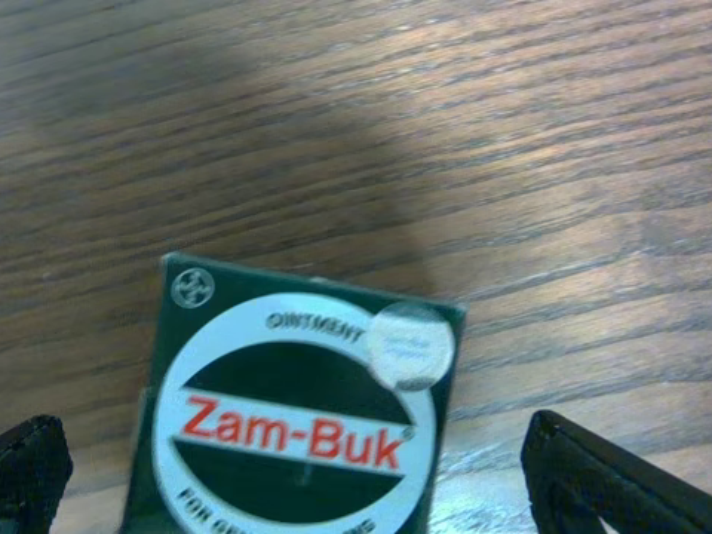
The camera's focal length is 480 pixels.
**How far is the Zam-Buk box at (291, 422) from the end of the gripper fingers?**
About 0.4 cm.

